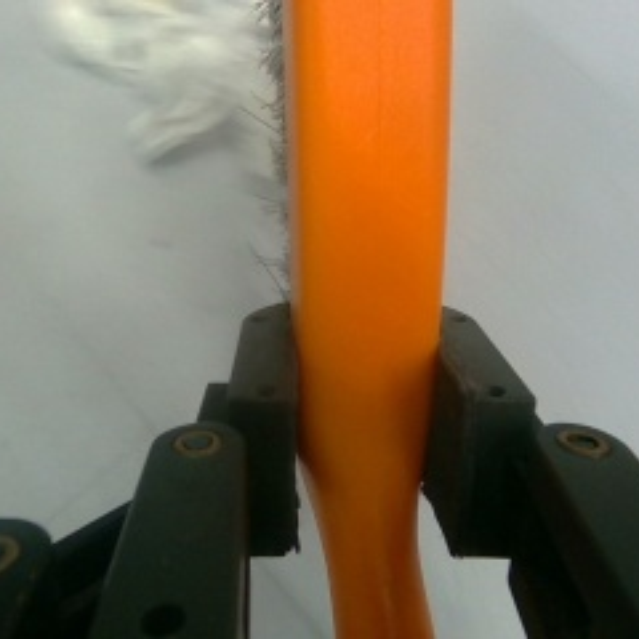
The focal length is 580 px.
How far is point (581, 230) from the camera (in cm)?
20.3
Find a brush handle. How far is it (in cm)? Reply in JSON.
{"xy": [368, 46], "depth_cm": 7.8}
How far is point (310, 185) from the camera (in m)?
0.08
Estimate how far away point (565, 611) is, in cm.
6.3
